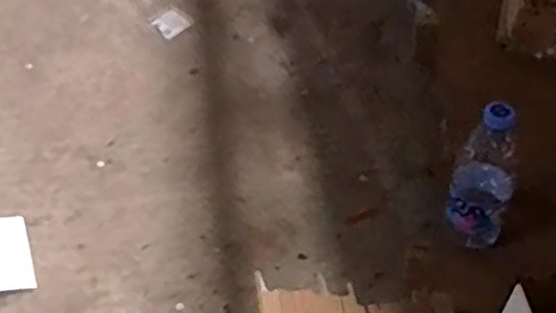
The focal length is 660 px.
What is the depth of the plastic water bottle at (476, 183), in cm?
73.3
